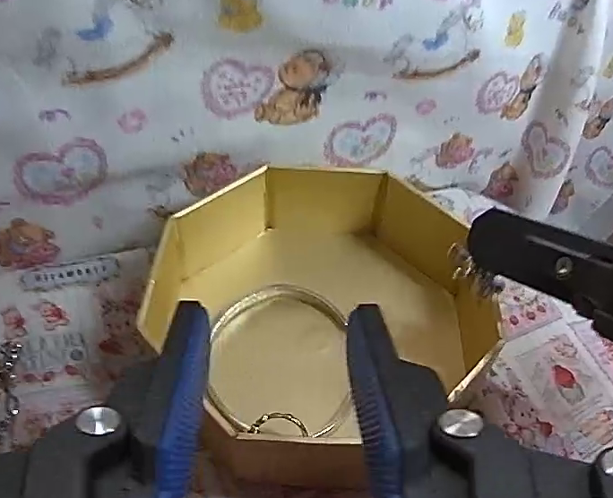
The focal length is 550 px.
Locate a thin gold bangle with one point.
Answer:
[223,322]

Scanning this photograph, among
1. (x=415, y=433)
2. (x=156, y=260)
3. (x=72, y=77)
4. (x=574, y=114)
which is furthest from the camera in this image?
(x=574, y=114)

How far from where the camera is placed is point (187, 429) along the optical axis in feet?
0.28

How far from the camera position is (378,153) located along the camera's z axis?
260 mm

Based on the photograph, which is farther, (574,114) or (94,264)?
(574,114)

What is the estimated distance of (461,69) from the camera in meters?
0.23

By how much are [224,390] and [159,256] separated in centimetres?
5.4

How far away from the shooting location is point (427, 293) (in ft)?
0.76

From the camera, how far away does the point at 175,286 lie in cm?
21.4

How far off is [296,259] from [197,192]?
5.2 centimetres

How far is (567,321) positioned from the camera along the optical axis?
0.25 m

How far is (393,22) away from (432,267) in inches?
4.05

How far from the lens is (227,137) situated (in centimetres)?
21.4

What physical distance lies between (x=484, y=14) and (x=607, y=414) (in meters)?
0.18

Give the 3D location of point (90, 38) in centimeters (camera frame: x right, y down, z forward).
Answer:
(-7.0, -6.7, 15.9)

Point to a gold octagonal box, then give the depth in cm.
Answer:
(442, 258), 22.5 cm

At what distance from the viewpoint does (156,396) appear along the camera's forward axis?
3.43 inches

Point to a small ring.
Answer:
[280, 425]

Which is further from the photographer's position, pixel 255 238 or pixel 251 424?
pixel 255 238

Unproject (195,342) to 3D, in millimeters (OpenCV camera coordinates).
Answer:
(-21, 19, 106)
